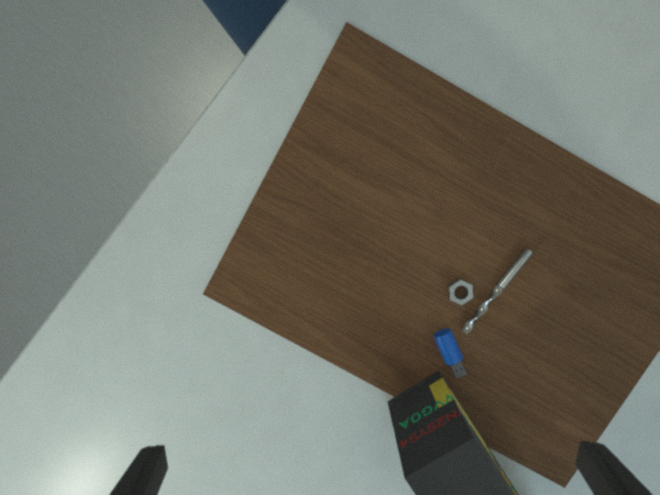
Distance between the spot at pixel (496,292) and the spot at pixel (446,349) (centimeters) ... 5
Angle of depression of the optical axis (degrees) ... 82
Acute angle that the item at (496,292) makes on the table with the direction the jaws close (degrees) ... 54
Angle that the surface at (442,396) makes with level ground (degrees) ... 90
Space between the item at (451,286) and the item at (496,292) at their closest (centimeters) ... 1
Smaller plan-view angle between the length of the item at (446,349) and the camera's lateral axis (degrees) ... 65
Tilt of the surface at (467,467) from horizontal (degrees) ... 0
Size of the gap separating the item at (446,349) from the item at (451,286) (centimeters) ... 2
